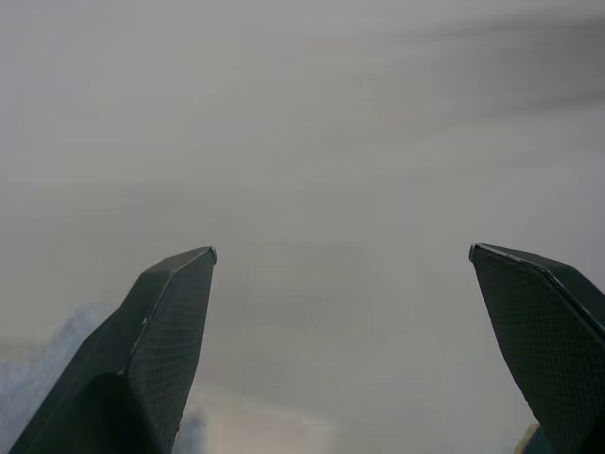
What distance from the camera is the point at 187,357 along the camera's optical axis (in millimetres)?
78

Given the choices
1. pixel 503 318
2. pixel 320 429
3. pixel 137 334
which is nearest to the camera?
pixel 137 334

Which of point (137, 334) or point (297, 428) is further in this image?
point (297, 428)

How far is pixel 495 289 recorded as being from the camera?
0.090 m

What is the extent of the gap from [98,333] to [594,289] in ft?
0.287

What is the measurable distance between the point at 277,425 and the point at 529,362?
9.5 centimetres

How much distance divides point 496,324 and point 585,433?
0.101 feet

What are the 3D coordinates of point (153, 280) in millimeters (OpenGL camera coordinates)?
(-28, -10, -71)

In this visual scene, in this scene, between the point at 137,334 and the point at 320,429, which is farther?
the point at 320,429

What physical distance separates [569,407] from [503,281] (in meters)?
0.029

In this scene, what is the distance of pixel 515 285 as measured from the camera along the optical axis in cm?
8.0

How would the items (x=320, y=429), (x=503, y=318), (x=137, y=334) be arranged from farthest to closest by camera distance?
1. (x=320, y=429)
2. (x=503, y=318)
3. (x=137, y=334)

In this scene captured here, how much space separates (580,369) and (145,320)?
7.3 cm

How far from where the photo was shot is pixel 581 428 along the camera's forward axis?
0.061 meters

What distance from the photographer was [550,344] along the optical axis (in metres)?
0.068

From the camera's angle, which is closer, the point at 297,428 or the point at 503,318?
the point at 503,318

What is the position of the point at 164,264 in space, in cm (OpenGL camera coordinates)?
(-2.9, -0.8, -8.0)

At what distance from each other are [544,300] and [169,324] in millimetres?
71

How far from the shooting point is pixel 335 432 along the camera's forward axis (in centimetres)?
13.3

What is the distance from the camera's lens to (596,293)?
2.57 inches

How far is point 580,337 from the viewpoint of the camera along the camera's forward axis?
6.1cm

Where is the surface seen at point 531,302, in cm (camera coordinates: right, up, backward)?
(4.7, -1.5, -7.4)

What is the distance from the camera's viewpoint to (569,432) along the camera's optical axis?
64mm
